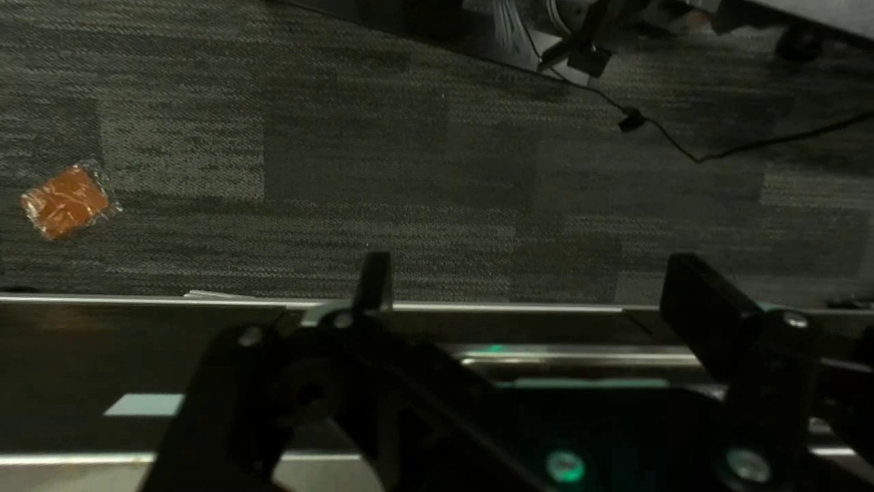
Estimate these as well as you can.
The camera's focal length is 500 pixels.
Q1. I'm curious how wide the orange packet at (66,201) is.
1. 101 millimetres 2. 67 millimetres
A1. 1. 101 millimetres

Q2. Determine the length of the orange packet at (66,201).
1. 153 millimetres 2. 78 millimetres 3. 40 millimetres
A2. 1. 153 millimetres

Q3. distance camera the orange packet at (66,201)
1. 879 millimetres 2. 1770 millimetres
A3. 1. 879 millimetres

